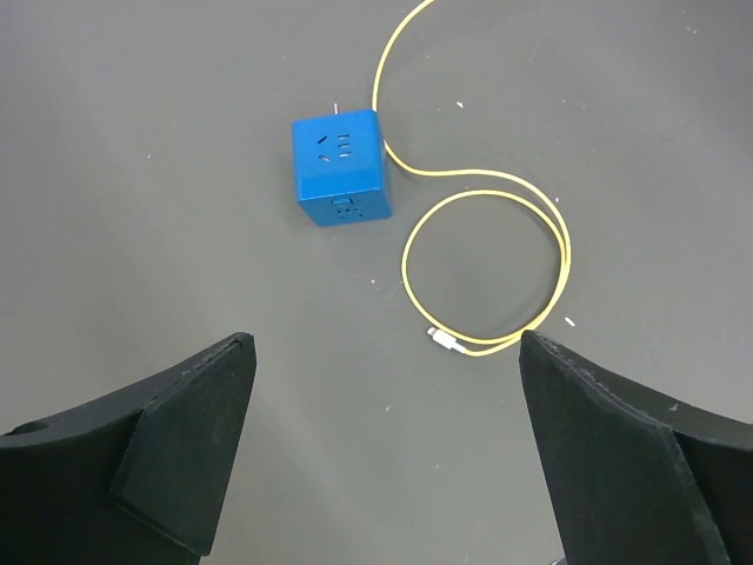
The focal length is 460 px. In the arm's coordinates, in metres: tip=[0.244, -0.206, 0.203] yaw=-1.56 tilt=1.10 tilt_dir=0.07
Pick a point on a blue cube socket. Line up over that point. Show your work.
Blue cube socket: pixel (338, 147)
Going straight down, the gripper lands at: (421, 367)
Offset right in the picture ≈ -0.047 m
Offset up in the picture ≈ 0.142 m
Picture right, in the arm's axes = (cos(yaw), sin(yaw)) = (cos(-1.56), sin(-1.56)) = (0.011, -1.000)
Picture up, in the arm's axes = (-sin(yaw), cos(yaw)) = (1.000, 0.011)
Move = offset right × picture right + offset up × picture up = -0.047 × (0.011, -1.000) + 0.142 × (1.000, 0.011) = (0.141, 0.049) m
Target = tip + move = (0.244, -0.206) + (0.141, 0.049) = (0.385, -0.157) m
Length of the move = √(0.141² + 0.049²) = 0.149 m
Lined up to begin with (within 0.02 m)? 0.149 ≥ 0.02, so no
